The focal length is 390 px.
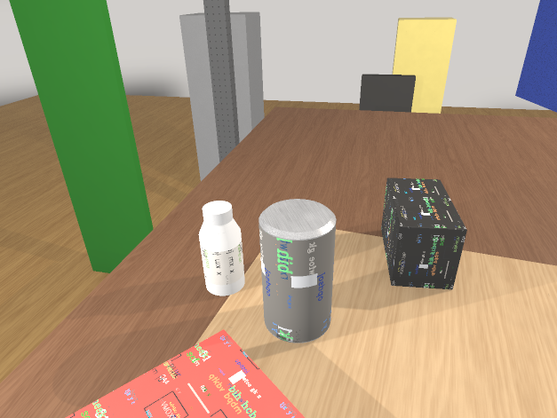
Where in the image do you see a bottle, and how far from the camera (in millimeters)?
[221,249], 401 millimeters

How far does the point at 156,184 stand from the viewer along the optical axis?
2.759 meters

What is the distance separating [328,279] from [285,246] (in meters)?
0.058

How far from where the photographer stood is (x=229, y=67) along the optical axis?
5.980ft

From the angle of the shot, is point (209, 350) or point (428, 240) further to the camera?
point (428, 240)

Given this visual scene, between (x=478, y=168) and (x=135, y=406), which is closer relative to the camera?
(x=135, y=406)

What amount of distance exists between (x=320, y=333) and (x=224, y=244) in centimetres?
12.7

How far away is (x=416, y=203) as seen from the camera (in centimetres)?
44.2

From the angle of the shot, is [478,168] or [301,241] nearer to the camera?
[301,241]

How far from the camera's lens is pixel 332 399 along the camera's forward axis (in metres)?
0.317

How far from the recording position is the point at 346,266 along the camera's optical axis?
1.544 ft

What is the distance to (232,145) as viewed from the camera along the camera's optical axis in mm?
2008

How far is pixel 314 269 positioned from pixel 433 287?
0.178 metres

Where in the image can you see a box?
(421, 233)

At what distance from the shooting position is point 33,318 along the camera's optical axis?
1.625m

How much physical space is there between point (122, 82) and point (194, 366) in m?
1.342

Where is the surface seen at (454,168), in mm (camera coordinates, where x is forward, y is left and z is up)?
(726, -323, 75)

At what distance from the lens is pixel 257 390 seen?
0.951 ft

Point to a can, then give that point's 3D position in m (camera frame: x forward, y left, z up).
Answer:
(297, 268), at (0.323, -0.015, -0.049)

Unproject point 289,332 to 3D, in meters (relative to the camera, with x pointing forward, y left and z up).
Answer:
(0.359, -0.010, -0.112)
